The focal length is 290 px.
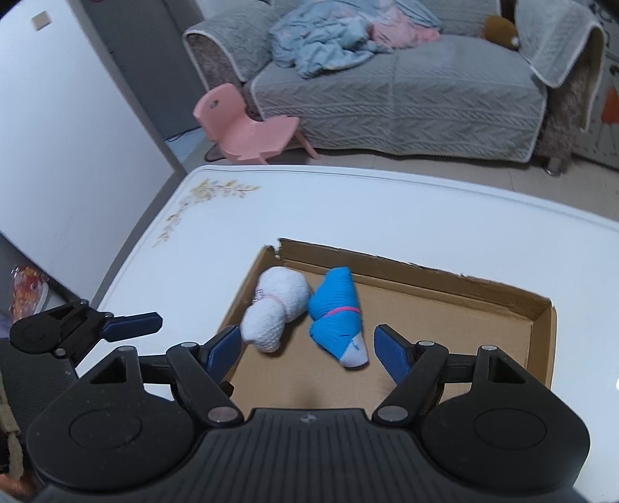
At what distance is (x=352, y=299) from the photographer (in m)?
0.227

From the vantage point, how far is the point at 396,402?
0.208 feet

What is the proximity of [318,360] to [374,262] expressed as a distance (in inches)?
3.80

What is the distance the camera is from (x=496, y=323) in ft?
0.692

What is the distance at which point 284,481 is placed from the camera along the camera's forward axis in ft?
0.129

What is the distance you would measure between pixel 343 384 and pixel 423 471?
191 millimetres

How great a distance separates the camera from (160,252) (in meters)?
0.357

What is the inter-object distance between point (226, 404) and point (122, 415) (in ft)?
0.088

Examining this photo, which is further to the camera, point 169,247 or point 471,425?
point 169,247

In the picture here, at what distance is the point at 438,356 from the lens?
8.4cm

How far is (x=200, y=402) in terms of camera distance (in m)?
0.060

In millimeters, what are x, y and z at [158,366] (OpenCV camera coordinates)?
(-50, 31, 76)

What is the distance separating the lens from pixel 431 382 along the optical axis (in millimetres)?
70

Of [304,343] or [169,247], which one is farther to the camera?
[169,247]

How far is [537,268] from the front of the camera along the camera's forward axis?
22.8 centimetres

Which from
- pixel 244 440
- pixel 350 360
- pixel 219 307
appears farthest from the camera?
pixel 219 307

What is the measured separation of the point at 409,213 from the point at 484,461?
280 mm

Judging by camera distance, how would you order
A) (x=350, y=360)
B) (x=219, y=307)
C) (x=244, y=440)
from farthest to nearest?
(x=219, y=307) > (x=350, y=360) > (x=244, y=440)

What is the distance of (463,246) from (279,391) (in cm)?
22.3

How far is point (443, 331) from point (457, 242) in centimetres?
9.7

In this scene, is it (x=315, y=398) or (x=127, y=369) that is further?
(x=315, y=398)

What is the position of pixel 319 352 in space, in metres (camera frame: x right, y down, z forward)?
(0.002, 0.071, 0.240)

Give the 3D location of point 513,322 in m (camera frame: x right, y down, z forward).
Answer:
(0.175, 0.047, 0.206)
